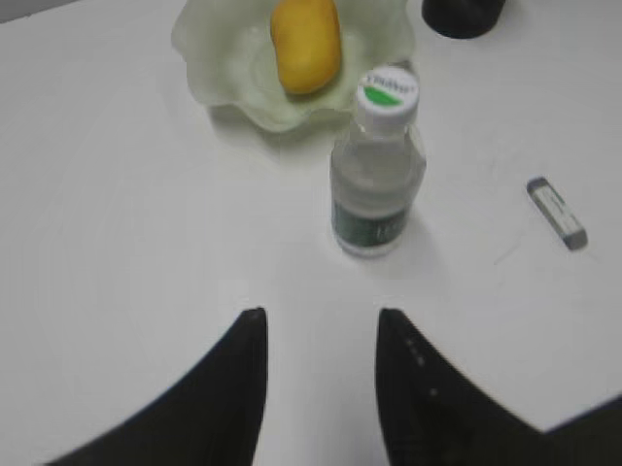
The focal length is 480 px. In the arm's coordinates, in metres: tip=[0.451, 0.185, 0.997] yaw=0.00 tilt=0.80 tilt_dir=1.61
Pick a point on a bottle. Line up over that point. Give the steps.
Bottle: at (376, 159)
Spot straight below the gripper: (327, 401)
Offset right in the picture ≈ 0.028 m
Offset up in the picture ≈ 0.115 m
Picture right, in the arm's axes = (cos(yaw), sin(yaw)) = (cos(0.00), sin(0.00)) = (1.000, 0.000)
Picture up, in the arm's axes = (-sin(yaw), cos(yaw)) = (0.000, 1.000)
Move = offset right × picture right + offset up × picture up = 0.028 × (1.000, 0.000) + 0.115 × (0.000, 1.000) = (0.028, 0.115) m
Target = tip + move = (0.451, 0.185) + (0.028, 0.115) = (0.479, 0.300) m
Length of the move = √(0.028² + 0.115²) = 0.118 m
Lined up already (within 0.02 m)? 0.118 ≥ 0.02, so no
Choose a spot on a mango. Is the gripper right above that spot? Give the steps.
Mango: at (303, 24)
Spot straight below the gripper: (327, 401)
Offset right in the picture ≈ -0.020 m
Offset up in the picture ≈ 0.300 m
Picture right, in the arm's axes = (cos(yaw), sin(yaw)) = (cos(0.00), sin(0.00)) = (1.000, 0.000)
Picture up, in the arm's axes = (-sin(yaw), cos(yaw)) = (0.000, 1.000)
Move = offset right × picture right + offset up × picture up = -0.020 × (1.000, 0.000) + 0.300 × (0.000, 1.000) = (-0.020, 0.300) m
Target = tip + move = (0.451, 0.185) + (-0.020, 0.300) = (0.431, 0.485) m
Length of the move = √((-0.020)² + 0.300²) = 0.301 m
Lined up (within 0.02 m)? 0.301 ≥ 0.02, so no
